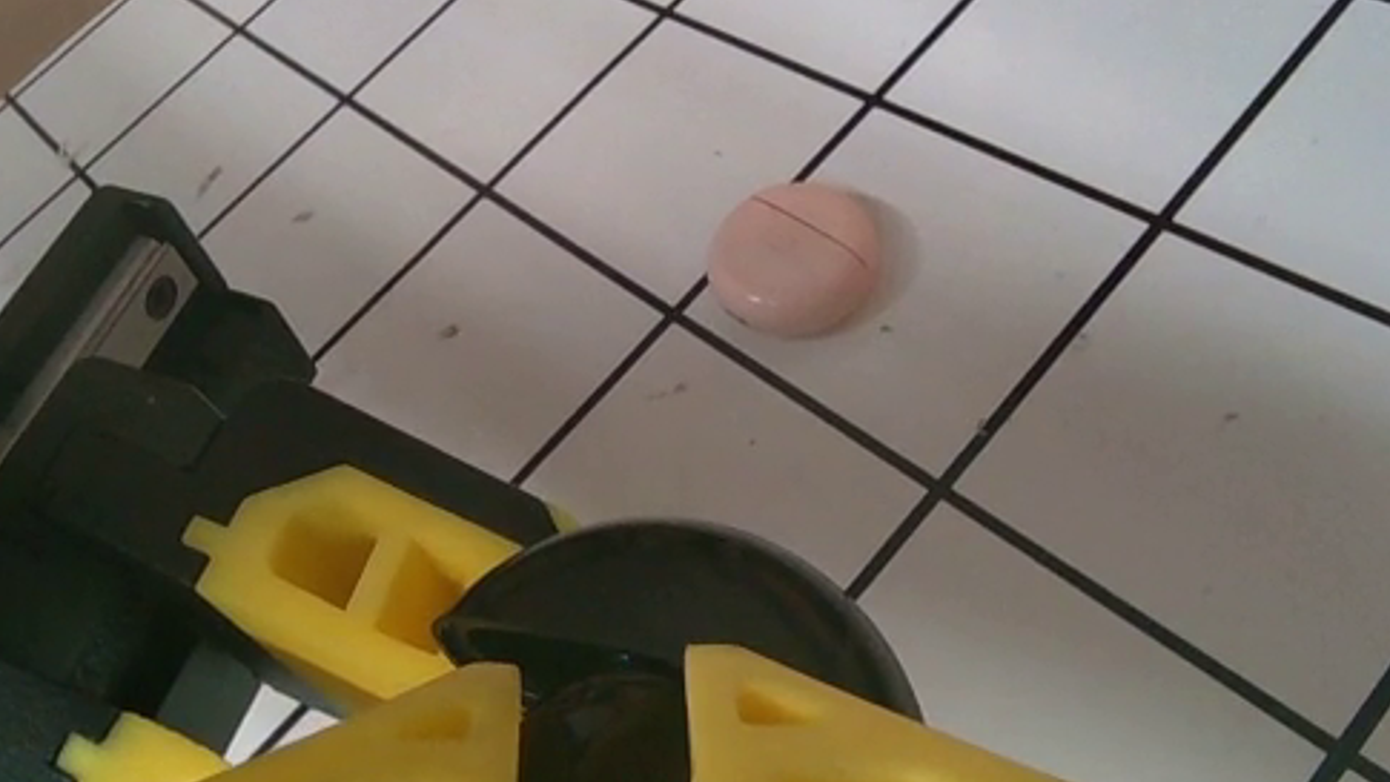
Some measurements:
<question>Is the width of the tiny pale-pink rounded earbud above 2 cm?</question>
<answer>yes</answer>
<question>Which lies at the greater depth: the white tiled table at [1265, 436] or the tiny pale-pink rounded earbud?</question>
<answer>the tiny pale-pink rounded earbud</answer>
